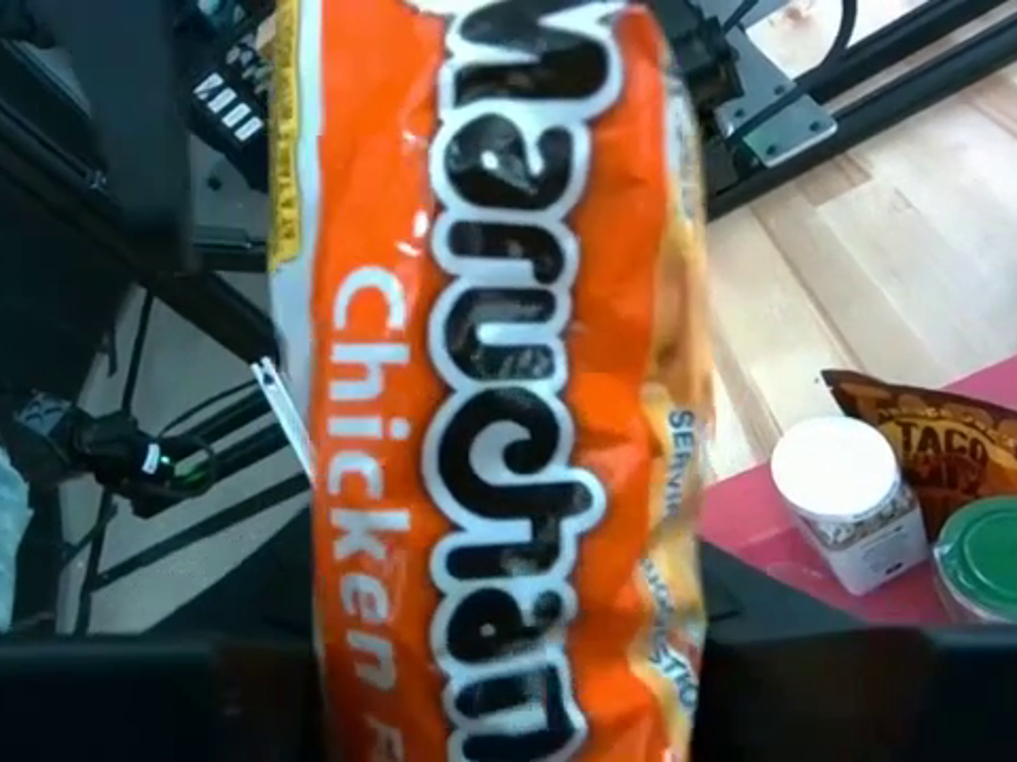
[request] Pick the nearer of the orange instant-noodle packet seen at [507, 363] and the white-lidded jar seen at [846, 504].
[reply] Pretty sure it's the orange instant-noodle packet.
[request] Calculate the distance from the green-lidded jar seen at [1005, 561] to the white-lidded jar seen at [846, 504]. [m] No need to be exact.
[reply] About 0.05 m.
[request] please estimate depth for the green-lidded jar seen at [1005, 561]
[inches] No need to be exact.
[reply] That's 9 in.
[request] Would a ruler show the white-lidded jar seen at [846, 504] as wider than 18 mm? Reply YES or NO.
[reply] YES
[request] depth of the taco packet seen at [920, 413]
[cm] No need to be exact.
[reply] About 28 cm from the camera.
